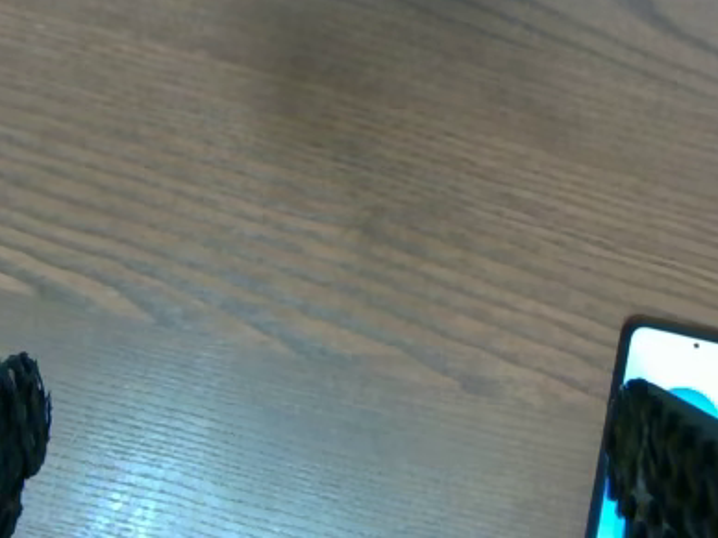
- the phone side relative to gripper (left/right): right
